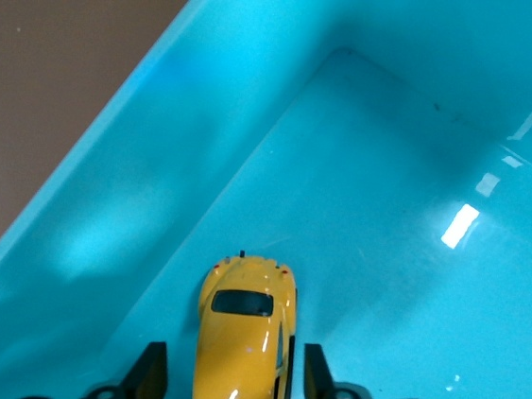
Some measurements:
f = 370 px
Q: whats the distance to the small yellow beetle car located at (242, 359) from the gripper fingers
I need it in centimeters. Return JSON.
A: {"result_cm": 1.7}
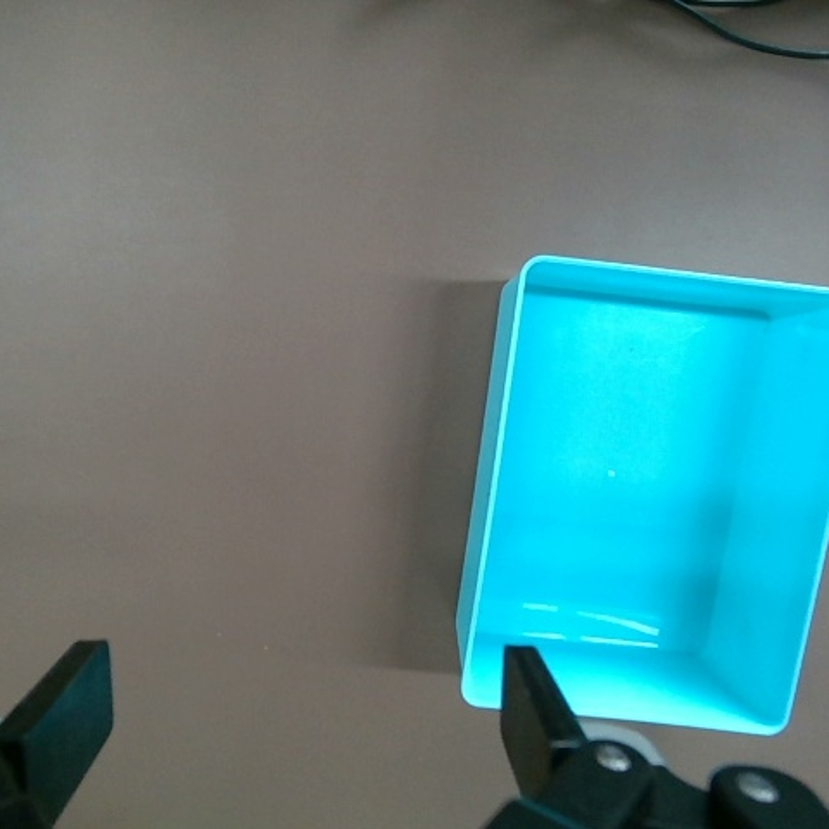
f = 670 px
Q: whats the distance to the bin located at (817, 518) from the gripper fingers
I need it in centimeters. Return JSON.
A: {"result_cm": 42.7}
